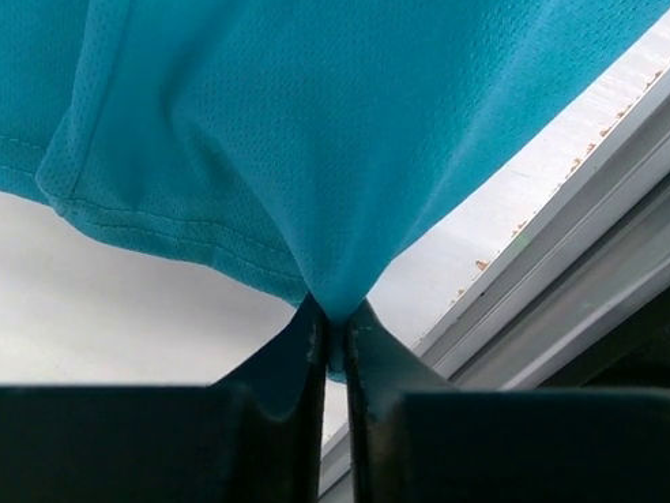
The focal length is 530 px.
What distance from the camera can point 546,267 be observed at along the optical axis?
0.162 m

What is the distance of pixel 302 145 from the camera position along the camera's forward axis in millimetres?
118

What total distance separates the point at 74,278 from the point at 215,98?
0.095 metres

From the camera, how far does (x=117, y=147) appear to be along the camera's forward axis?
5.14 inches

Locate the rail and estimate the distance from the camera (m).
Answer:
(663,213), 0.141 m

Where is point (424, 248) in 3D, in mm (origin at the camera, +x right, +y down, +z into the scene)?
(25, -1, 149)

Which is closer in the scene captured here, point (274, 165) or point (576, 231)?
point (274, 165)

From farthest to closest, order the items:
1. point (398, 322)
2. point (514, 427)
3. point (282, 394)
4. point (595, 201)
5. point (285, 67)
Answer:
point (398, 322)
point (595, 201)
point (285, 67)
point (282, 394)
point (514, 427)

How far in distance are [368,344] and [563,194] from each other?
0.073m

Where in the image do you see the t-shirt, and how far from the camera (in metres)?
(350, 78), 0.109 metres

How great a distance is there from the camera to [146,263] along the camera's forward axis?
6.54 inches

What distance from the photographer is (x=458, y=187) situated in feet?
0.408

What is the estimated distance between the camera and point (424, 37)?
0.328 ft

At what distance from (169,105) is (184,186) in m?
0.023

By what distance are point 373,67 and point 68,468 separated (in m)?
0.094

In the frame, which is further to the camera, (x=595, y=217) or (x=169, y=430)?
(x=595, y=217)

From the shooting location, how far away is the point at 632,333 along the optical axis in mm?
170

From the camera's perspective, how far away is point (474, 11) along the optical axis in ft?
0.306

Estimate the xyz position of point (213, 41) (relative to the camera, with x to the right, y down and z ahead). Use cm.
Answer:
(-2.7, -4.6, 11.3)
